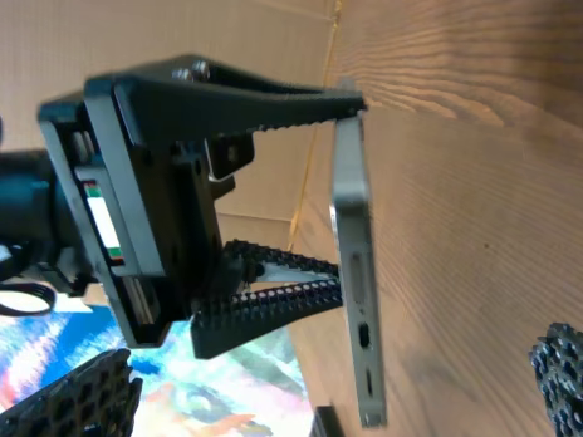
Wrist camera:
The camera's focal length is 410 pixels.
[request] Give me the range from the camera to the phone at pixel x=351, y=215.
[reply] Roughly 96 mm.
